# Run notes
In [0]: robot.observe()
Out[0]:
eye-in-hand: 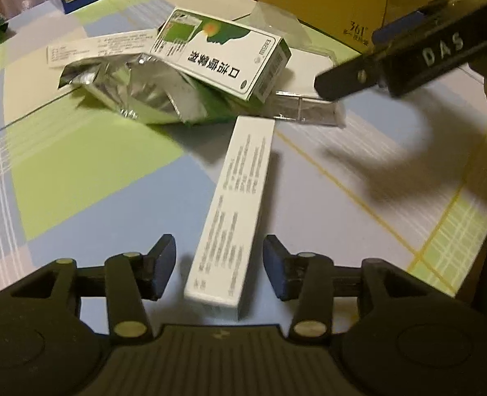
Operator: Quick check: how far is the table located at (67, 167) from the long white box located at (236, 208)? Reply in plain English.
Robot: Approximately 16.8 centimeters.
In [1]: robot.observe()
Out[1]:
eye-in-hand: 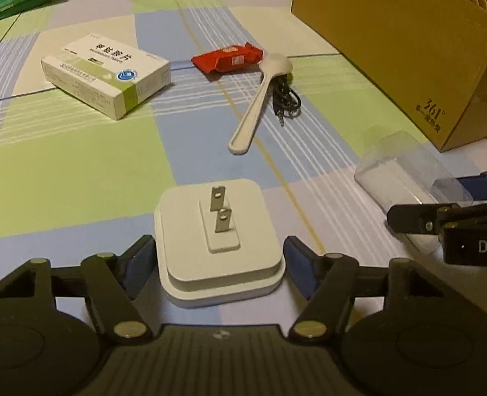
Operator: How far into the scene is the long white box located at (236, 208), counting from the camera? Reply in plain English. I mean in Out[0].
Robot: About 16.0 centimeters.
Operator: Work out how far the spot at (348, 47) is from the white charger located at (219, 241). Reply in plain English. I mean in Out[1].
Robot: approx 32.5 centimeters
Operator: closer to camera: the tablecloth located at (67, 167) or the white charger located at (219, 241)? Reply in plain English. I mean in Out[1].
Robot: The white charger is in front.
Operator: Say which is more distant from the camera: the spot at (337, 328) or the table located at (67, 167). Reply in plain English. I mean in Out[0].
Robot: The table located at (67, 167) is the more distant one.
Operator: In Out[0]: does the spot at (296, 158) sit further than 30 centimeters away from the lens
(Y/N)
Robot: N
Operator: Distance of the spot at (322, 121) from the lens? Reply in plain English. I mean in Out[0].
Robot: Its depth is about 25.6 centimeters.
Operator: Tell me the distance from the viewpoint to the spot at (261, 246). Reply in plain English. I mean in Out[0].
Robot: Looks like 19.4 centimeters.
